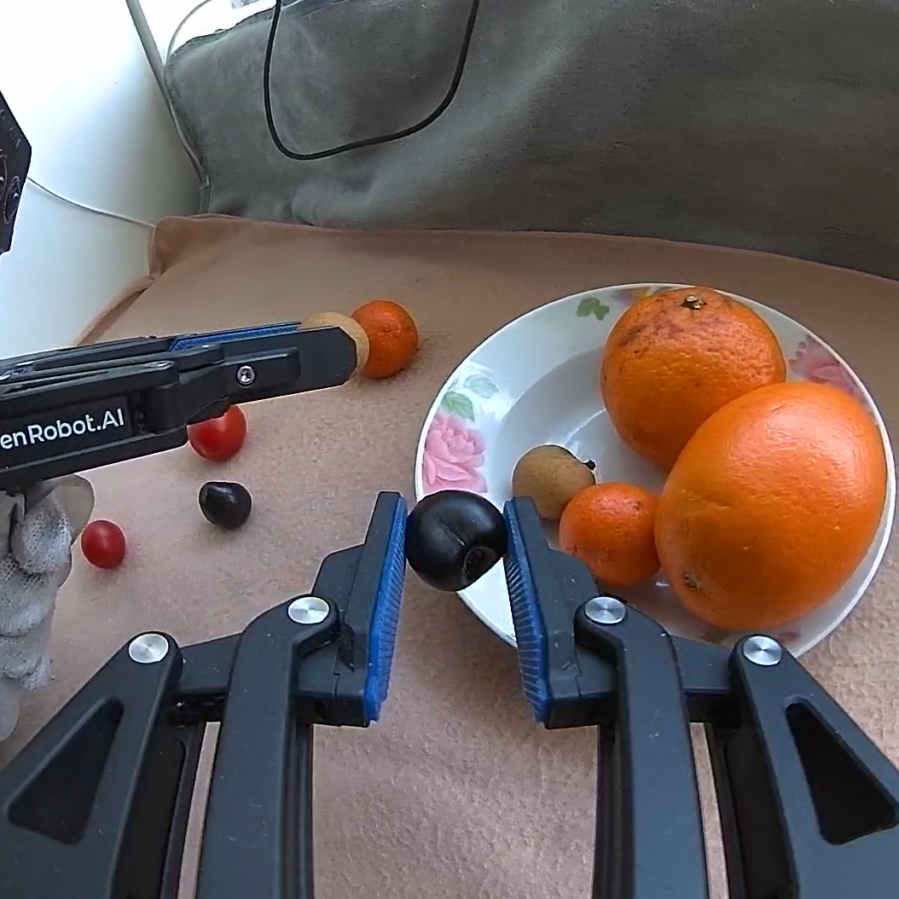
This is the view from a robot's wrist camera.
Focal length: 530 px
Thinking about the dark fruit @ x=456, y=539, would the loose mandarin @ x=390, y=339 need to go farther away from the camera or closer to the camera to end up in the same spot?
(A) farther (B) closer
B

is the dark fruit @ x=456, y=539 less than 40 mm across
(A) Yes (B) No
A

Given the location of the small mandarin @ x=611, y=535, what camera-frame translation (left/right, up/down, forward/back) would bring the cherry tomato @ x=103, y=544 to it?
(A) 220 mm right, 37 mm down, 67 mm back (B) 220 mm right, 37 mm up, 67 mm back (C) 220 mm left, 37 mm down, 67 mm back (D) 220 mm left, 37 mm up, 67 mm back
B

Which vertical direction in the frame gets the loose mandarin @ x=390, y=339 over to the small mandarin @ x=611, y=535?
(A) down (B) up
A

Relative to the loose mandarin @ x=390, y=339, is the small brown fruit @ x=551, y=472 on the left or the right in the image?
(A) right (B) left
A

